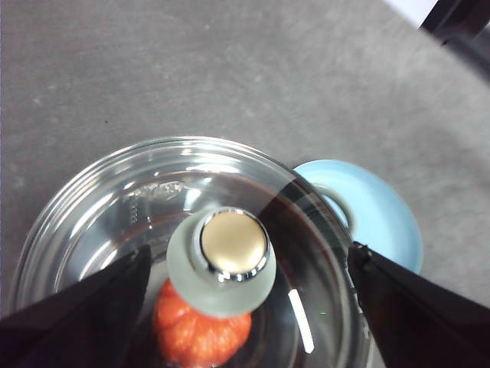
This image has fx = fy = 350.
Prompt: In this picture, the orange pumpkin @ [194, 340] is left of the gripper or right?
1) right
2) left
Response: 2) left

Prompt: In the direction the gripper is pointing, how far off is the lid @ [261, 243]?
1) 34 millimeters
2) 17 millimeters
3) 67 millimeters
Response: 3) 67 millimeters

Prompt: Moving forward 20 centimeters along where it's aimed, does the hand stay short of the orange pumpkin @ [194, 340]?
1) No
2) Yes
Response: 1) No

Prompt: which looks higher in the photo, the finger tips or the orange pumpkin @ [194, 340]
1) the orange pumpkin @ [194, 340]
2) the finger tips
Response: 2) the finger tips

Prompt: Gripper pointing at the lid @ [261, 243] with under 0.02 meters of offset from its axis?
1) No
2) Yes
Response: 1) No

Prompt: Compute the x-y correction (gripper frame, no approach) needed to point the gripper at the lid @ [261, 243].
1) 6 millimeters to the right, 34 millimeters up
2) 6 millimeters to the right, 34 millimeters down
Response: 2) 6 millimeters to the right, 34 millimeters down

